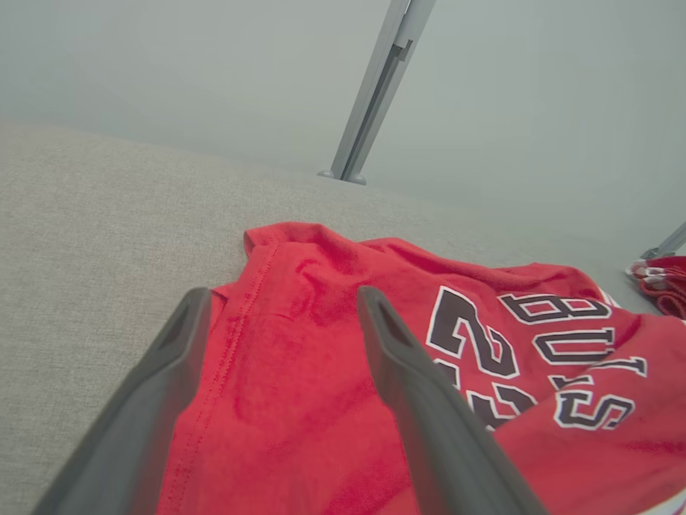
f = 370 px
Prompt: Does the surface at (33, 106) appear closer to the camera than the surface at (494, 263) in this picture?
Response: no

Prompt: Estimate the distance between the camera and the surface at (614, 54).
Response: 0.772 meters

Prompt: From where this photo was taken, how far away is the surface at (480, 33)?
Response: 0.693 meters

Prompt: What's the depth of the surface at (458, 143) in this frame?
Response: 0.828 meters

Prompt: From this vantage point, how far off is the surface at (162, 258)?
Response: 0.242 meters

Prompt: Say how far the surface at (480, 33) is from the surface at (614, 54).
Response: 0.292 meters

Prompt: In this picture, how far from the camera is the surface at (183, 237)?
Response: 0.267 meters

